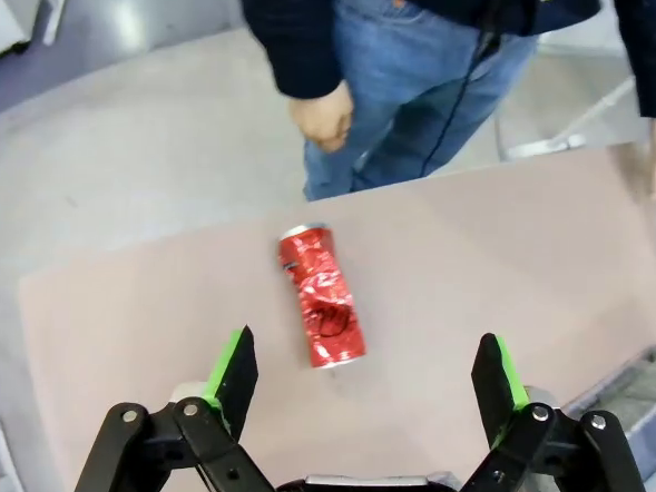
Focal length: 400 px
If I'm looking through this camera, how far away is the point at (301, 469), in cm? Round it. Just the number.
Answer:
35
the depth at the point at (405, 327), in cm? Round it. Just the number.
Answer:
40
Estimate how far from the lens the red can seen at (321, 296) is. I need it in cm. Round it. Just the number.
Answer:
35
